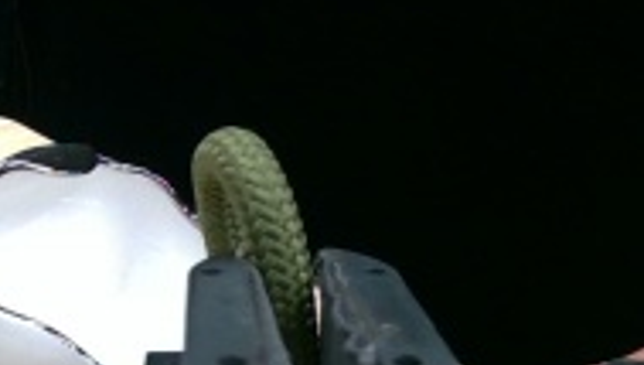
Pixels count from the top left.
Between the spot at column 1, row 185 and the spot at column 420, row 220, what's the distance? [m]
It's about 0.815 meters.
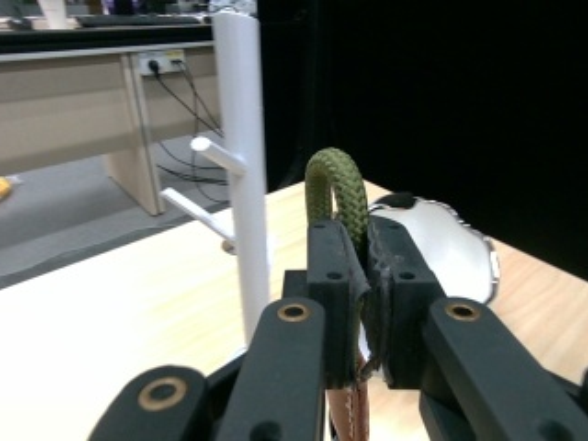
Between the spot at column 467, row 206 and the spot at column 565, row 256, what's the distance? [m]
It's about 0.278 meters.
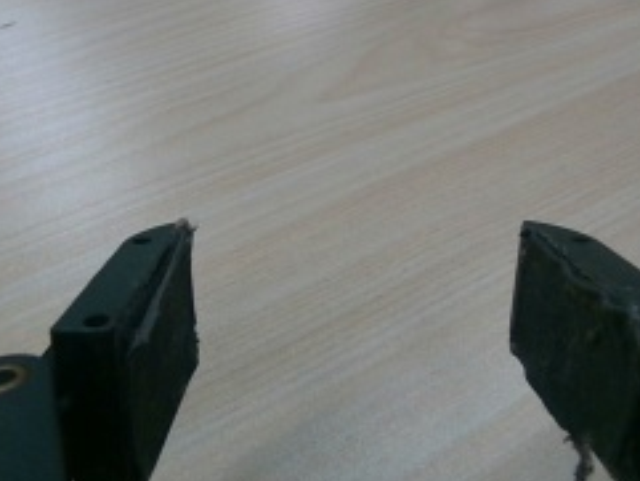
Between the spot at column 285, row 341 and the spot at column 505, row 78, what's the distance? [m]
It's about 0.149 meters.
